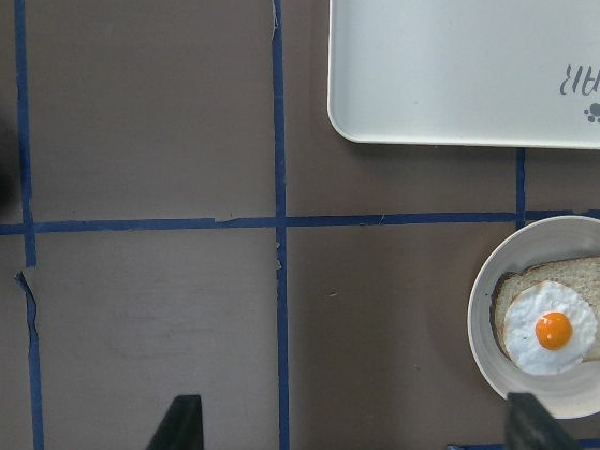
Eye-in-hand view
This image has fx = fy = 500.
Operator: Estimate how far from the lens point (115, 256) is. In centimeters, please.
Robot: 48.3 cm
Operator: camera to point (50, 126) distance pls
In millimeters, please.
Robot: 476 mm
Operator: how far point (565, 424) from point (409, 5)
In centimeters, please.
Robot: 45.0 cm
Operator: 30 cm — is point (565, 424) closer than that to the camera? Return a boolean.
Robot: false
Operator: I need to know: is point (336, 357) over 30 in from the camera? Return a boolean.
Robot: false
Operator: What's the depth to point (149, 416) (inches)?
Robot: 19.3 in
